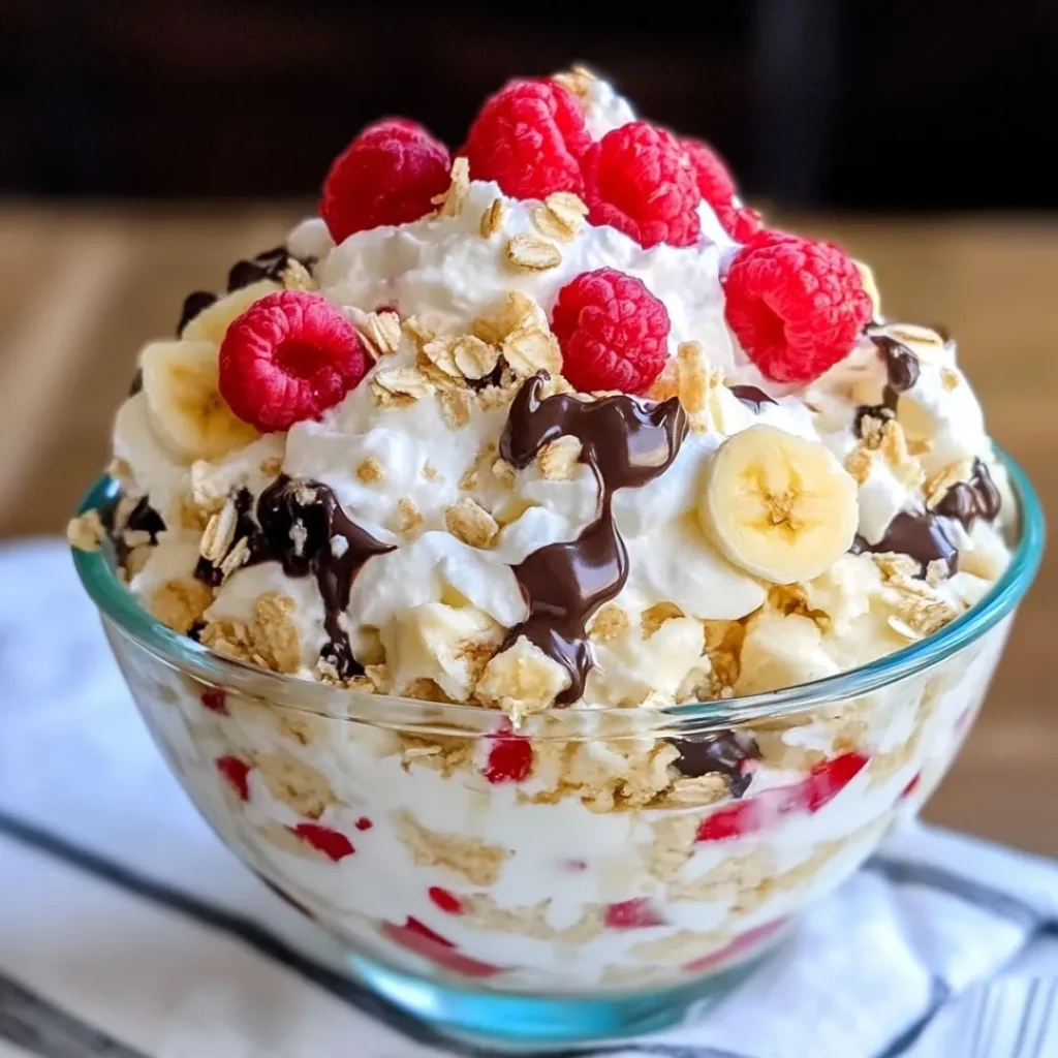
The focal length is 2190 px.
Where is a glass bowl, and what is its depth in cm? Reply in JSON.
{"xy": [556, 814], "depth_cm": 35.0}
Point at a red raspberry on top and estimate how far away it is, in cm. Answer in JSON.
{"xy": [289, 360], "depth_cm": 37.6}
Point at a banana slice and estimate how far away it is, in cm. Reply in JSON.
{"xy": [779, 503], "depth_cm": 34.9}
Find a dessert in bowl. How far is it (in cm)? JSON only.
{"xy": [553, 567], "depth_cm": 34.7}
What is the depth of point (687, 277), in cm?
38.8
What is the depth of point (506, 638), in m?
0.347
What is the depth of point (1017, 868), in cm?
44.0
